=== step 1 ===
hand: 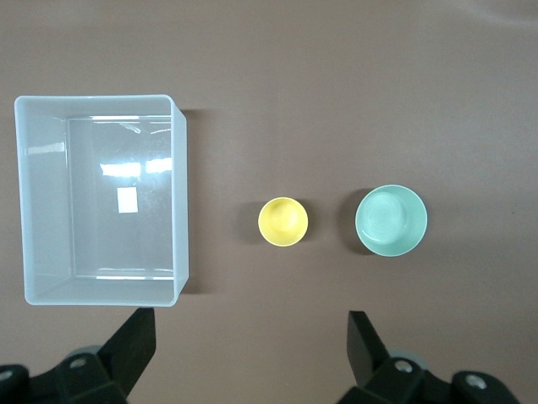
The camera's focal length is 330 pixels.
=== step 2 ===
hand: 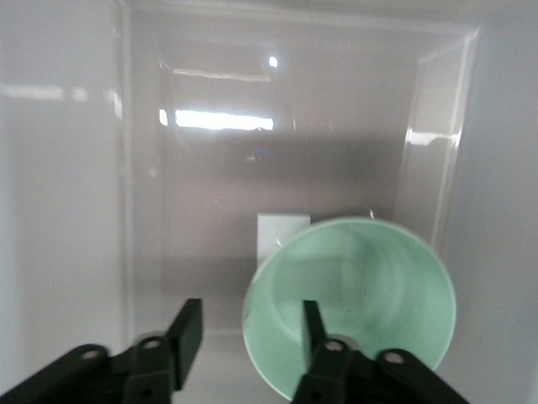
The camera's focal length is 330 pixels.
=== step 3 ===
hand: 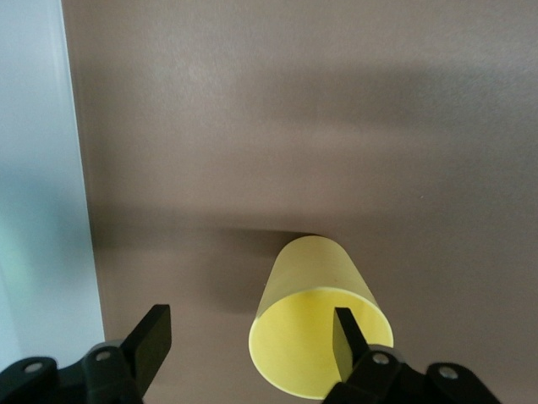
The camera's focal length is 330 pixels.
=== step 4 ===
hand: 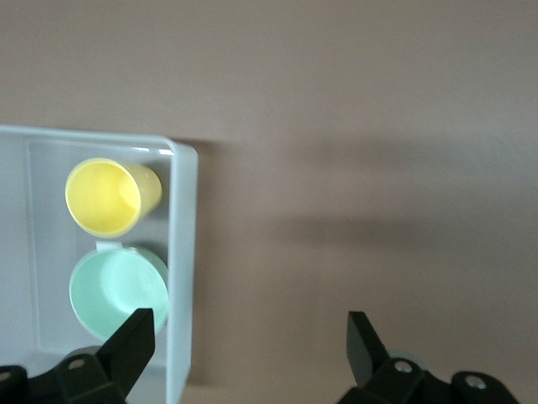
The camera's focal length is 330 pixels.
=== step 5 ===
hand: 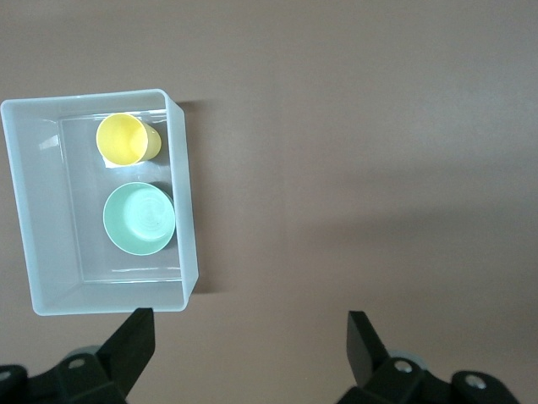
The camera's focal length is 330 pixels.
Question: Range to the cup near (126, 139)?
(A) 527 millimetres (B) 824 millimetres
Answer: A

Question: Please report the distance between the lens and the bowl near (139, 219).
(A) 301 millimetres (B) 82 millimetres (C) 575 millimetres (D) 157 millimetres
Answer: C

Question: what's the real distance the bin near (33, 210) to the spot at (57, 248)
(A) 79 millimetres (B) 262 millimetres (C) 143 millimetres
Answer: A

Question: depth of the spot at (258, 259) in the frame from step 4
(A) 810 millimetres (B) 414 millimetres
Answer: B

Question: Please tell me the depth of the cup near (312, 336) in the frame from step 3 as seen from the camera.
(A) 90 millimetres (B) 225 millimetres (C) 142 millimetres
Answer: B

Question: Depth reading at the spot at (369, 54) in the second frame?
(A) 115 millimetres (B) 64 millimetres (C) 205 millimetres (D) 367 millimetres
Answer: C

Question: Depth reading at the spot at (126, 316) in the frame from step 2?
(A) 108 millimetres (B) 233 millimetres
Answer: B

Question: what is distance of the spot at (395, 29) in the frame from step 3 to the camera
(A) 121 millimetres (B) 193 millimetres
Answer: B

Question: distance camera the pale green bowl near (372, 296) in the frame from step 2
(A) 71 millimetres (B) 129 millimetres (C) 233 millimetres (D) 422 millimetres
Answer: C

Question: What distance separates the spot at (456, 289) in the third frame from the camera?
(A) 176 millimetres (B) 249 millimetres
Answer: B

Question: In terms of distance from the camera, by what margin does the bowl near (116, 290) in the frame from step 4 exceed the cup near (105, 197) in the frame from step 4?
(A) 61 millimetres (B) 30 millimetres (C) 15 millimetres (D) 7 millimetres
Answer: A

